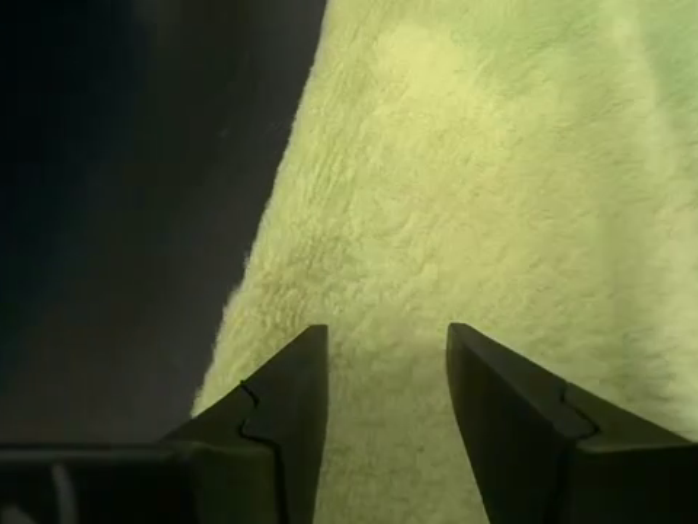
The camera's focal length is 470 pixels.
(1) Who's farther from the camera here, the spot at 259,29 or the spot at 470,440?
A) the spot at 259,29 B) the spot at 470,440
Solution: A) the spot at 259,29
(2) When you look at this picture and think about how far things are from the camera, which would you say is nearer, the spot at 595,352 or the spot at 506,67?
A) the spot at 506,67 B) the spot at 595,352
Solution: B) the spot at 595,352
(3) Depth reading at the spot at 377,152?
A) 7.1 centimetres B) 14.4 centimetres C) 10.1 centimetres D) 5.0 centimetres
Solution: B) 14.4 centimetres
(4) Is it more than 20 centimetres from the camera to the spot at 649,315?
A) Yes B) No
Solution: B) No
(5) How far is it from the spot at 377,152 over to the spot at 470,440?
A) 16.2 centimetres B) 29.9 centimetres C) 55.2 centimetres D) 8.8 centimetres
Solution: D) 8.8 centimetres
(6) What's the range from the camera to the spot at 143,176?
A) 29.2 centimetres B) 20.7 centimetres C) 14.7 centimetres
Solution: C) 14.7 centimetres
(7) How far apart are the spot at 649,315 and the spot at 143,176 in real space, point to point?
A) 15.1 centimetres B) 4.0 centimetres C) 7.7 centimetres
Solution: A) 15.1 centimetres
